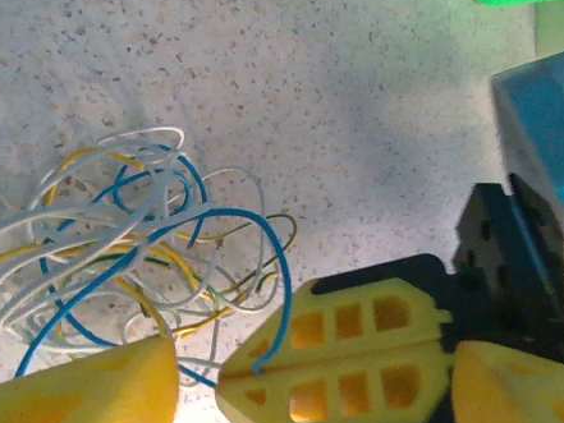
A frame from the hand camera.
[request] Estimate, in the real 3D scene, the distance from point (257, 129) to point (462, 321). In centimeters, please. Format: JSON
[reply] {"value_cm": 14.1}
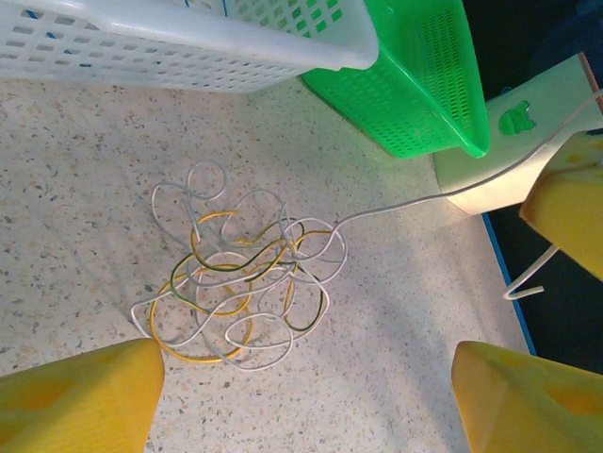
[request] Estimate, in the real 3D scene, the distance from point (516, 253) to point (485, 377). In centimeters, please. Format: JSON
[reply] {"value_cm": 66.2}
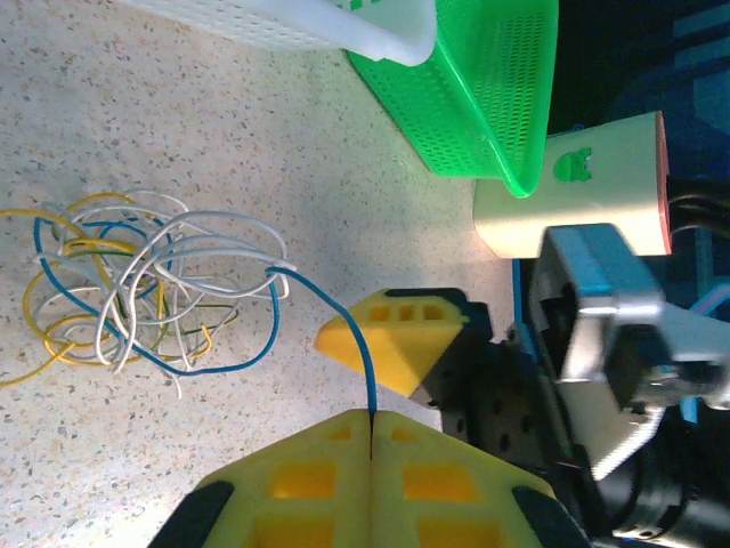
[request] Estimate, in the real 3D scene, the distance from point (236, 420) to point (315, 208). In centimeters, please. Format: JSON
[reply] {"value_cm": 15.6}
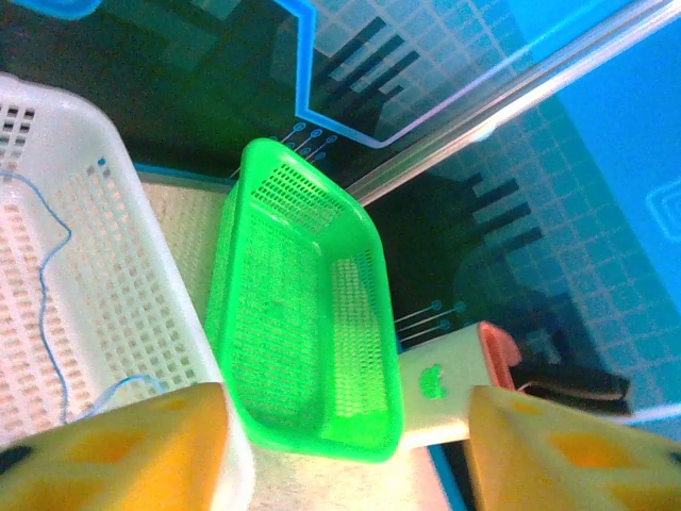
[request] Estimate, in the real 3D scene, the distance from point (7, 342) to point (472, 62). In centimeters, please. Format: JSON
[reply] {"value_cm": 59.1}
